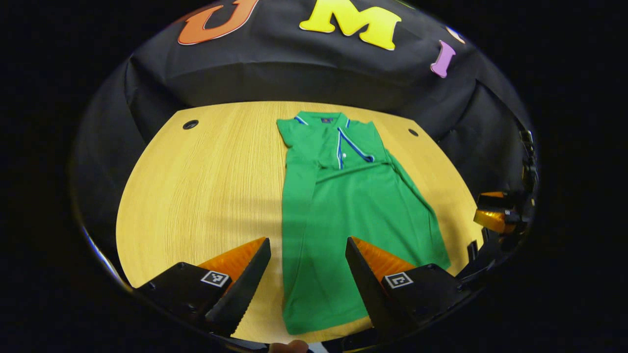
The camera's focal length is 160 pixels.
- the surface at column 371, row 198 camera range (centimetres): 27.3
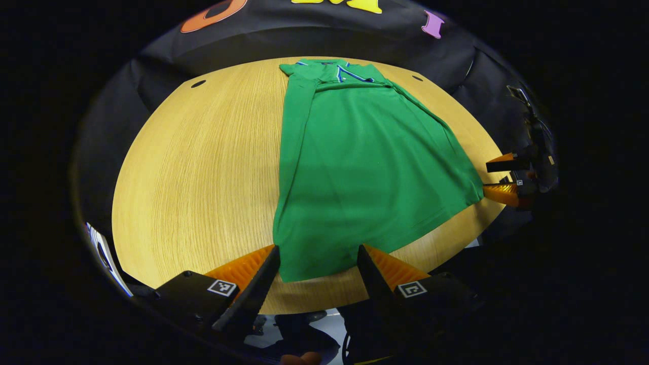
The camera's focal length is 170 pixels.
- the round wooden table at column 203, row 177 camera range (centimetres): 16.1
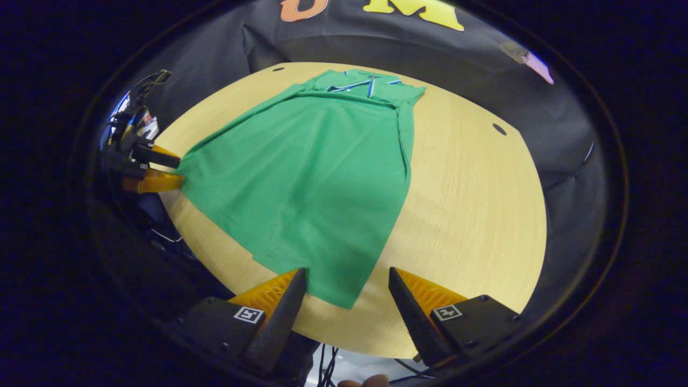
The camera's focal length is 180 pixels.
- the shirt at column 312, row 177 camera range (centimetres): 20.2
